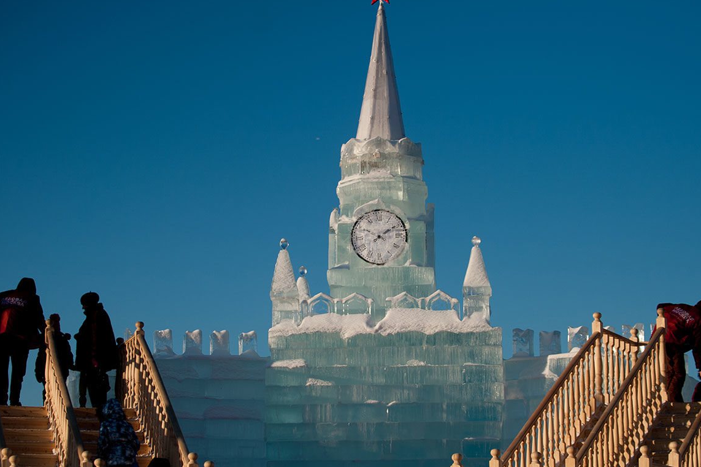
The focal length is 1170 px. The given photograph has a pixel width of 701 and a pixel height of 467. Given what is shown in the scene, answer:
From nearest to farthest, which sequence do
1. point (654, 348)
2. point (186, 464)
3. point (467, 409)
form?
point (186, 464) → point (654, 348) → point (467, 409)

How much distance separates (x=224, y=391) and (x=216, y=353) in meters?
0.88

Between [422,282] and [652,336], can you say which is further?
[422,282]

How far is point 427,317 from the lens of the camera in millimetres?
26898

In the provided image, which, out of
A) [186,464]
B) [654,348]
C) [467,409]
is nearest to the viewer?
[186,464]

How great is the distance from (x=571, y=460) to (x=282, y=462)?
1331cm

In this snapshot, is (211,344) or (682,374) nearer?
(682,374)

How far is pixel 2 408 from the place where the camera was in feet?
47.3

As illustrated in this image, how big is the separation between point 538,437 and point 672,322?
2.50 metres

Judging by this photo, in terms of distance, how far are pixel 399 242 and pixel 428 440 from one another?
17.7ft

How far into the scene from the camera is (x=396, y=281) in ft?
94.0

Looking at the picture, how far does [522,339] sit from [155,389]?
14.3 meters

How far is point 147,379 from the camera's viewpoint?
1426cm

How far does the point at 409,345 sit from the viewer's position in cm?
2653

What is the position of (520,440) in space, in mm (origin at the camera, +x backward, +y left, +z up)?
(-13958, -2036, -2471)

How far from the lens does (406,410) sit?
25.7m

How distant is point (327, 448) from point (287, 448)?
0.86m

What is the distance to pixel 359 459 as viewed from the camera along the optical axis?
25.4m

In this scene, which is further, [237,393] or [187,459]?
[237,393]

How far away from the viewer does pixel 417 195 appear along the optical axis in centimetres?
2925

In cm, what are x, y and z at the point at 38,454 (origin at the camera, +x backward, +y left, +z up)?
(-1349, 357, -254)

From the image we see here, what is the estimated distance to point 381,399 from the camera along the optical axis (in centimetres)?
2588

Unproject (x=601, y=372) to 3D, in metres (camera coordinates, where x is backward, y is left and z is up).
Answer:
(-15.10, -3.25, -1.79)
